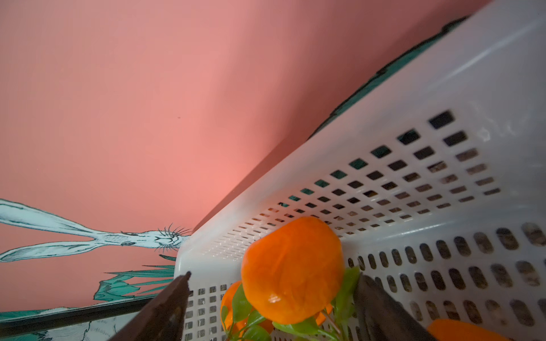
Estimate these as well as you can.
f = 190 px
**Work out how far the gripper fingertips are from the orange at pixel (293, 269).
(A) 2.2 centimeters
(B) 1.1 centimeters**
A

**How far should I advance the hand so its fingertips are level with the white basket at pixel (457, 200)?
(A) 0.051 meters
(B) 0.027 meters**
B

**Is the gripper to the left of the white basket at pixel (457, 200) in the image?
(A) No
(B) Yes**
B

